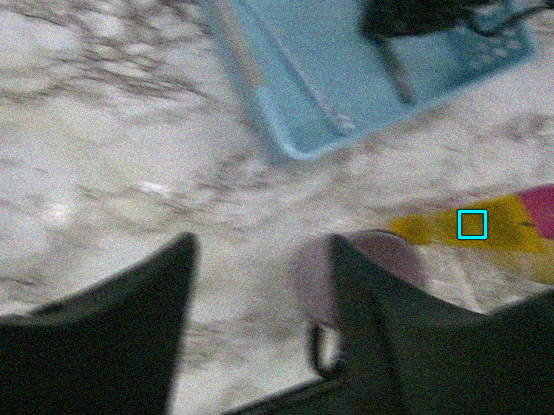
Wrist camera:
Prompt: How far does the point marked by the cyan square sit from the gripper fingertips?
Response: The distance from the fingertips to the point marked by the cyan square is 0.199 meters.

